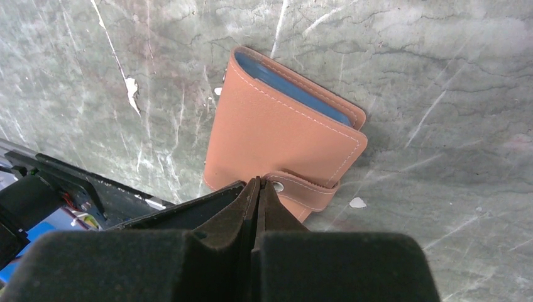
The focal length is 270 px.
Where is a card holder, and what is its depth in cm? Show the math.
Pixel: (276, 129)
Edges: (215, 113), (353, 162)
Size in the image = sqrt((353 - 215)**2 + (162 - 113)**2) = 146 px
Physical size ~ 7.9 cm
Depth = focal length * physical size / size in the image = 270 * 7.9 / 146 = 14.6 cm
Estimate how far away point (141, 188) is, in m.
0.29
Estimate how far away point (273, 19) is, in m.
0.12
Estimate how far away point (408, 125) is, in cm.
12.4
